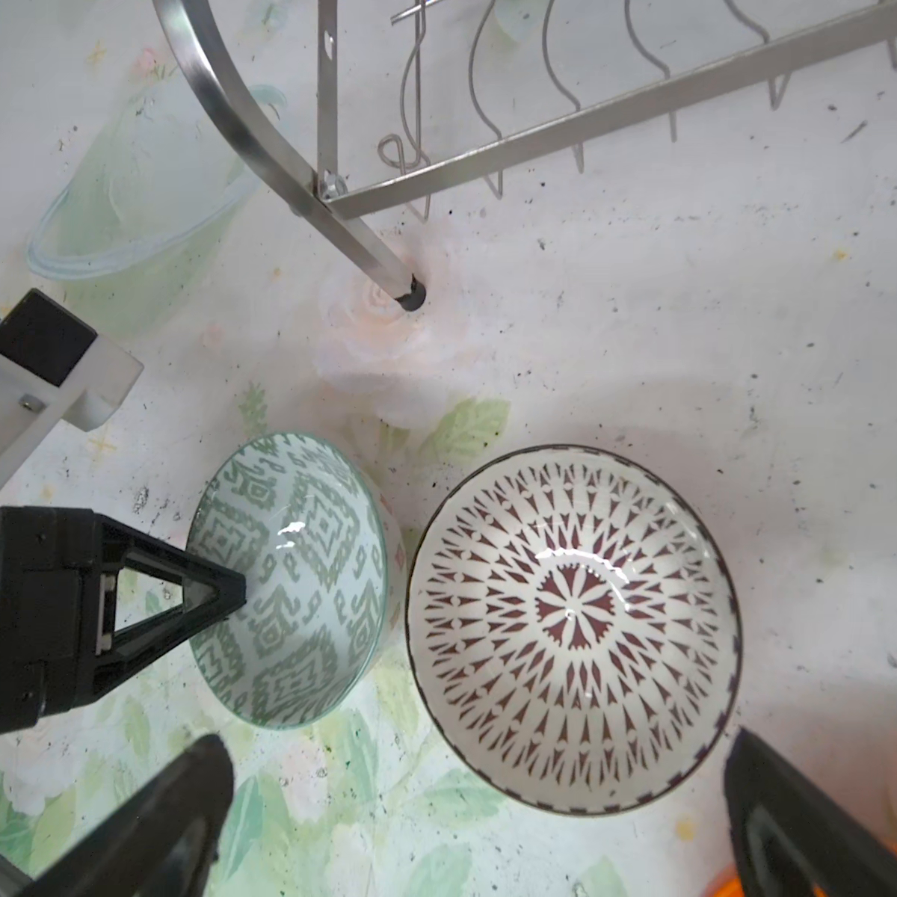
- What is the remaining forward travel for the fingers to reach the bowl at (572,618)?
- 4.1 inches more.
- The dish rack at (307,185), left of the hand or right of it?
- Pretty sure it's left.
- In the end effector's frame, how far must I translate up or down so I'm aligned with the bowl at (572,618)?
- The TCP, moving up or down in the gripper's frame to center on the bowl at (572,618), needs to go 2.4 inches down.
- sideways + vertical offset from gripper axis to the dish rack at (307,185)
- You'd move 2.5 inches to the left and 3.7 inches up.
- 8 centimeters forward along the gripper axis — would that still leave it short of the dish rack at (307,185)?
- Yes.
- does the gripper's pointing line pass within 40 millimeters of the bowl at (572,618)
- No.
